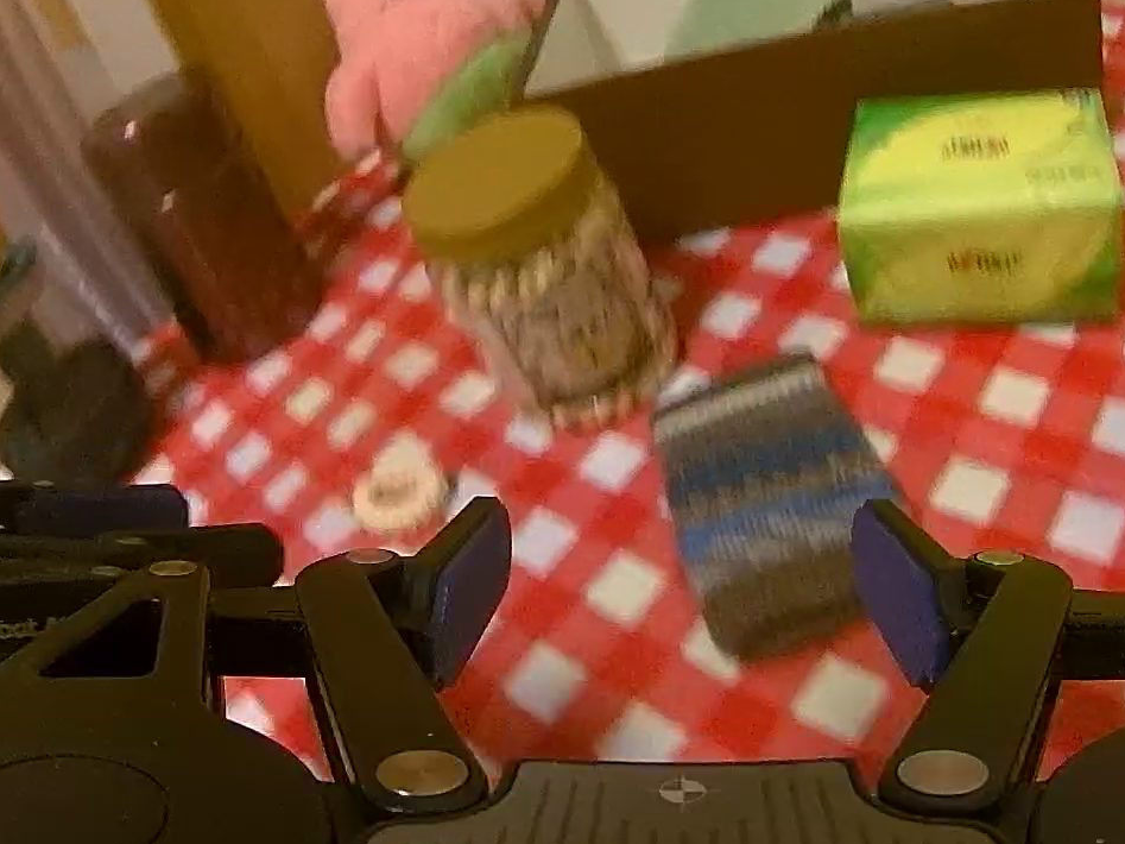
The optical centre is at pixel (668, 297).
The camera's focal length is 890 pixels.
**Question:** Tell me the coordinates of the plush in the camera's frame of reference, where the axes are x right, y down, z forward, in centimetres.
**Answer:** (-21.1, -21.8, 63.8)

**Question:** What are the coordinates, in centimetres, of the pouch in a camera-centered frame with axes x right, y down, z forward?
**Answer:** (3.3, 8.3, 36.3)

